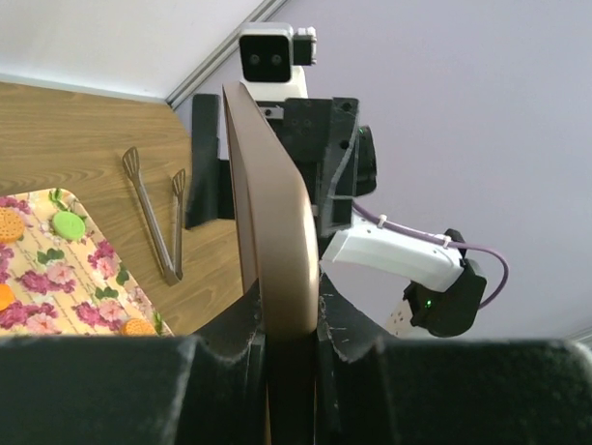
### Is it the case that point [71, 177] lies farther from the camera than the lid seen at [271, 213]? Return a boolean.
true

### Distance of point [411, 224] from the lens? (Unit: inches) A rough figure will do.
36 in

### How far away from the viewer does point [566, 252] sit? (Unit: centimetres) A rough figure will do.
83 cm

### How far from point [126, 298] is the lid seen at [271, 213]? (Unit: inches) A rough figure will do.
21 in

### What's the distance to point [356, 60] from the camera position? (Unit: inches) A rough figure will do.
34 in

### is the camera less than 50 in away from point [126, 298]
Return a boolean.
true

